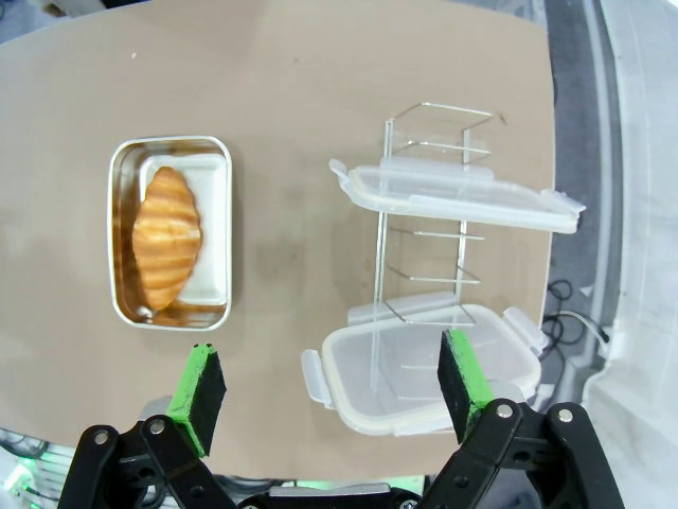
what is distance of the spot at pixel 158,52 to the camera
359 millimeters
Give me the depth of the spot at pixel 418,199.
247 millimeters
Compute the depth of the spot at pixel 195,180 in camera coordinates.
387 millimeters
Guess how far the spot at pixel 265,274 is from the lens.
407 millimeters
